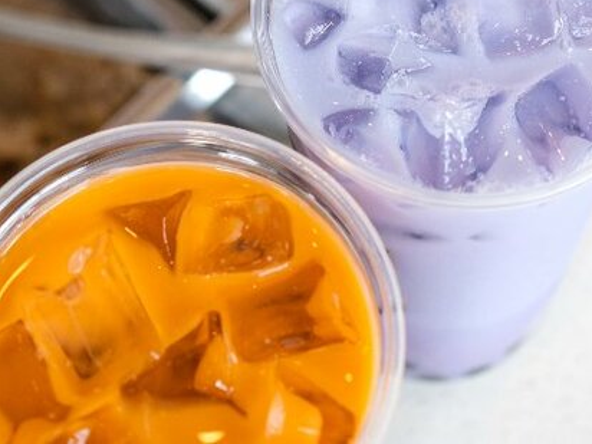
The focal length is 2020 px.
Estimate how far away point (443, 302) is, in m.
0.478
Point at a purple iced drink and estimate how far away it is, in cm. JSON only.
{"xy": [464, 65], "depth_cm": 45.2}
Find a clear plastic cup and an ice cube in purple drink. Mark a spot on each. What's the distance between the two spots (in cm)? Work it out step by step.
Clear plastic cup: pixel (467, 232), depth ≈ 44.2 cm
Ice cube in purple drink: pixel (561, 118), depth ≈ 44.3 cm
Difference in the image plane ≈ 3.2 cm
Depth difference = 44.3 - 44.2 = 0.1 cm
Distance = √(difference in the image plane² + depth difference²) = √(3.2² + 0.1²) = 3.2 cm
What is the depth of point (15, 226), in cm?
44.7
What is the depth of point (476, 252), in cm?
45.2
